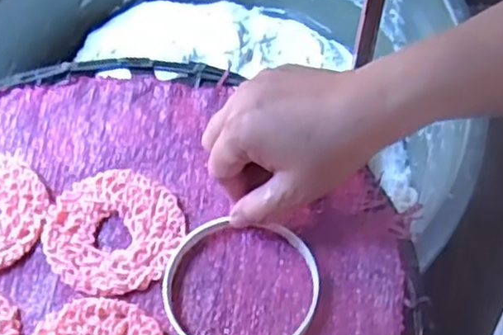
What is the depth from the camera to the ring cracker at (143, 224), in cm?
39.7
